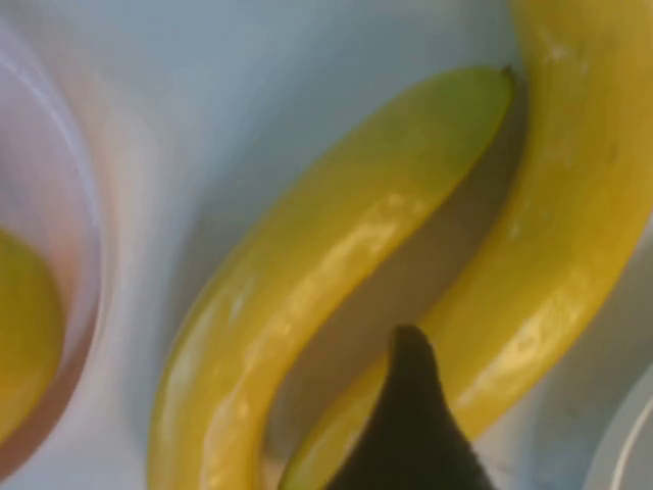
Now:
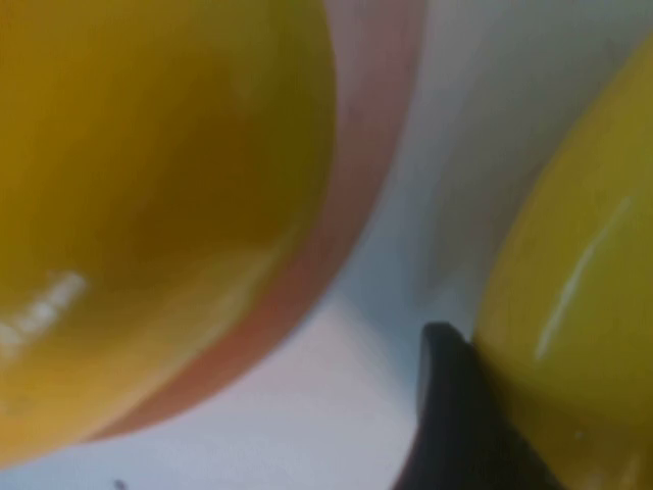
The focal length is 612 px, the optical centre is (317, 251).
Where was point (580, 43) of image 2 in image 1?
[207, 233]
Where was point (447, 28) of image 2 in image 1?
[140, 229]
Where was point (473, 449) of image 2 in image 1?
on the gripper
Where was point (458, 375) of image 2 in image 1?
on the gripper
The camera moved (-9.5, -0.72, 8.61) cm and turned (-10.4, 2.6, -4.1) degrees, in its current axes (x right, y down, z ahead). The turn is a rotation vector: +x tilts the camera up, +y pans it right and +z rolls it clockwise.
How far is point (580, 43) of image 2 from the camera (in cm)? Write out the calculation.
Match in image 1: (207, 233)
Lens distortion: small
Corrected for the turn = (207, 233) rotated by (10.4, -2.6, 4.1) degrees = (181, 110)
Parallax in x = 181 - 580 = -399 px
Pixels from centre = 181 - 317 = -136 px
Depth = (focal length * move right - pixels from centre * move ahead) / parallax = (612 * (-9.5) - (-136) * 8.61) / (-399) = (-5814 - (-1170.96)) / (-399) = -4643.04 / (-399) = 11.6 cm
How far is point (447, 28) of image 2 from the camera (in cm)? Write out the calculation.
Match in image 1: (140, 229)
Lens distortion: small
Corrected for the turn = (140, 229) rotated by (10.4, -2.6, 4.1) degrees = (111, 100)
Parallax in x = 111 - 447 = -336 px
Pixels from centre = 111 - 317 = -206 px
Depth = (focal length * move right - pixels from centre * move ahead) / parallax = (612 * (-9.5) - (-206) * 8.61) / (-336) = (-5814 - (-1773.66)) / (-336) = -4040.34 / (-336) = 12.0 cm
